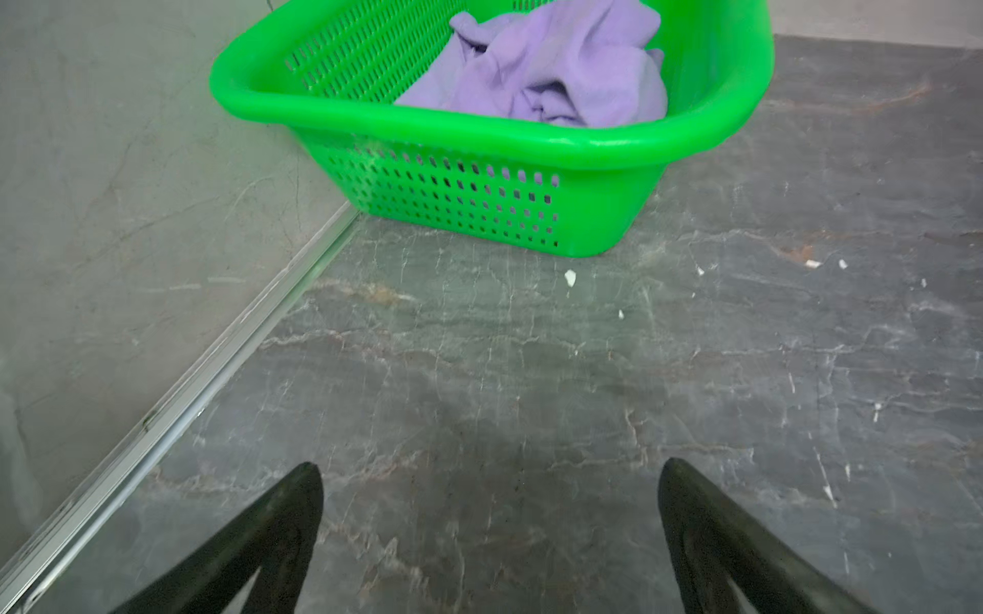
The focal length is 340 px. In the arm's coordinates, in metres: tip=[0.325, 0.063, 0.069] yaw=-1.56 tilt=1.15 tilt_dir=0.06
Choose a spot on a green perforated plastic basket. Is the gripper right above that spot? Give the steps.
Green perforated plastic basket: at (551, 188)
Going straight down, the gripper lands at: (502, 522)
Gap right in the image ≈ 0.029 m
Gap up in the image ≈ 0.106 m
Image right, in the arm's axes = (cos(yaw), sin(yaw)) = (cos(-1.56), sin(-1.56)) = (0.011, -1.000)
Image up, in the arm's axes = (-sin(yaw), cos(yaw)) = (1.000, 0.011)
Move = gap right × image right + gap up × image up = 0.029 × (0.011, -1.000) + 0.106 × (1.000, 0.011) = (0.106, -0.028) m
New position = tip + move = (0.325, 0.063) + (0.106, -0.028) = (0.431, 0.035) m
Length of the move = √(0.106² + (-0.028)²) = 0.110 m
Lined up (within 0.02 m)? 0.110 ≥ 0.02, so no
